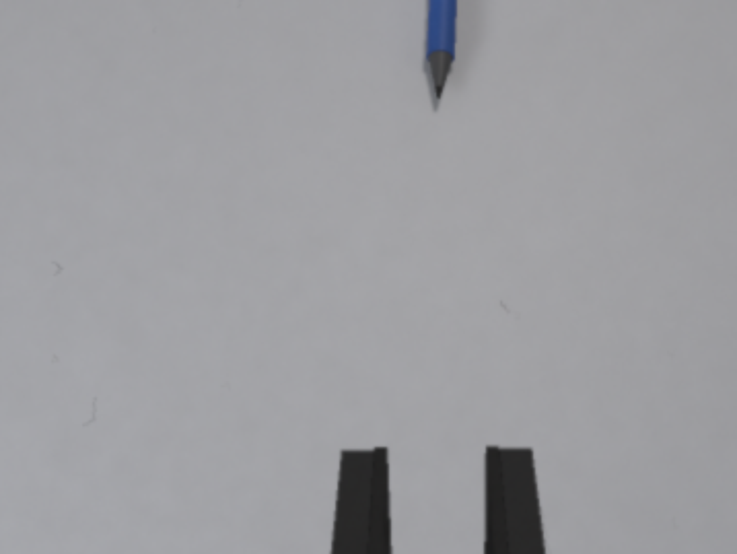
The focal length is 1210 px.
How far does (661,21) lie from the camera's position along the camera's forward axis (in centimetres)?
35.8

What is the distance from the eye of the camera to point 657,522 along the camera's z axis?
298 millimetres

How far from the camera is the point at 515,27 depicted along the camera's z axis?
35.5 centimetres

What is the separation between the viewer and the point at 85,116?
337mm

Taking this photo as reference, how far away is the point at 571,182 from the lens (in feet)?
1.100

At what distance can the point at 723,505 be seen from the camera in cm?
30.0

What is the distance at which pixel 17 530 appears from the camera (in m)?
0.292

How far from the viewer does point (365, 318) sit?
317 mm

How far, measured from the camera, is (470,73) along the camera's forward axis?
1.142 ft
